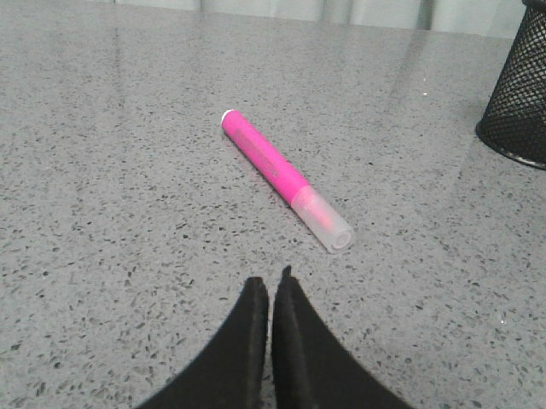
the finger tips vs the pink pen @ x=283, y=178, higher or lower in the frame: lower
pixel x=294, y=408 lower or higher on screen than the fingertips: lower
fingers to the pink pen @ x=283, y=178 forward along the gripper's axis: 11.7 centimetres
